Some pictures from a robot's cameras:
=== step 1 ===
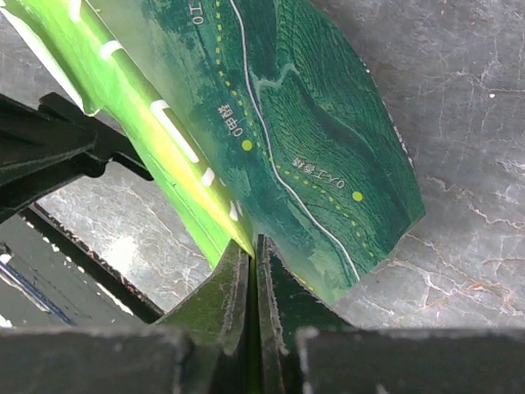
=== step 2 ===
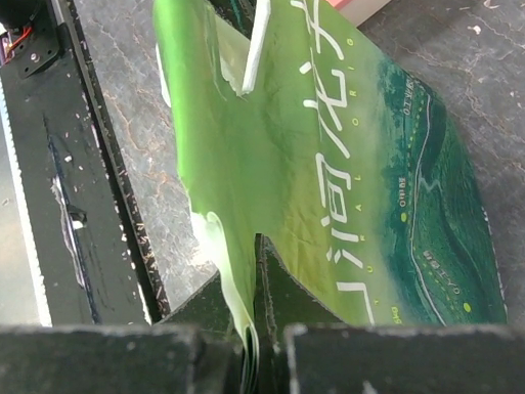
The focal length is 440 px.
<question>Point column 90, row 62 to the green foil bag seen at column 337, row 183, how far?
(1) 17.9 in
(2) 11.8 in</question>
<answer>1</answer>
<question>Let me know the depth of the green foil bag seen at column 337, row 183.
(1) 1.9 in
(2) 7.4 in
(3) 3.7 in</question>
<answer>2</answer>
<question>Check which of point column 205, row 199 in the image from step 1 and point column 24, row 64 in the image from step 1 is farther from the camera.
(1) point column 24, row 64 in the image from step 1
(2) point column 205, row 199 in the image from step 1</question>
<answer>1</answer>
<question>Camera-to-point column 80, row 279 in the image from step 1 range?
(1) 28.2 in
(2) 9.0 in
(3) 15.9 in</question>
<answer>3</answer>
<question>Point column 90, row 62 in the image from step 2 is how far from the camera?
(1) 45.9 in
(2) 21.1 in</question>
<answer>2</answer>
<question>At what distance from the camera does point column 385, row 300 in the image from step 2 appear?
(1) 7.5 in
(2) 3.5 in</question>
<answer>1</answer>
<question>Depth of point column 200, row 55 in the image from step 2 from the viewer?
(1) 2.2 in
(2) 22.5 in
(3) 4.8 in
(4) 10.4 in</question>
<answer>3</answer>
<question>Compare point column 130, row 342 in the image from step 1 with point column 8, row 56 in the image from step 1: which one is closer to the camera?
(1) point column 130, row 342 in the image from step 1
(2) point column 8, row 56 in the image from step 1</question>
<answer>1</answer>
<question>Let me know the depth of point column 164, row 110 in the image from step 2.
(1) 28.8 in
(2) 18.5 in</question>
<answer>2</answer>
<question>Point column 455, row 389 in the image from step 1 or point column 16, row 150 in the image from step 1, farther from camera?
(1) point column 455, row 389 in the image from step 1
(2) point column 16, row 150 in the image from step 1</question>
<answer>2</answer>
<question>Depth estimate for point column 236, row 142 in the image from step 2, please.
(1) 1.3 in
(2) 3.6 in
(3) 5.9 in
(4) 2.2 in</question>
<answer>3</answer>
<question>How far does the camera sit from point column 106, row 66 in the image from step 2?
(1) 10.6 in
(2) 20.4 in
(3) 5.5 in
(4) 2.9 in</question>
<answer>2</answer>
